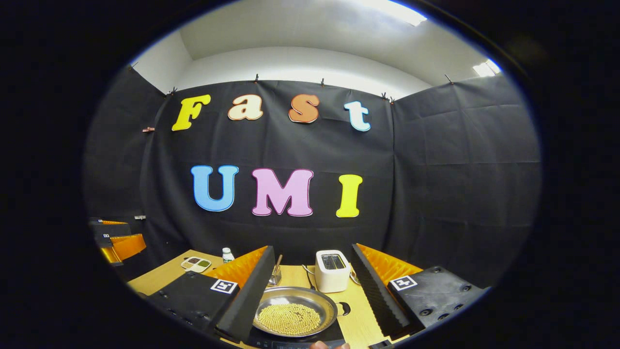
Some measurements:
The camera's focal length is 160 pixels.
Which of these is closer to the viewer: point (304, 217) or point (393, 144)? Answer in JSON.
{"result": "point (304, 217)"}

Which of these is closer to the viewer: point (378, 89) or point (368, 273)? Answer in JSON.
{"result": "point (368, 273)"}

Which of these is closer to the viewer: point (345, 144) or point (234, 229)? Answer in JSON.
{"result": "point (234, 229)"}

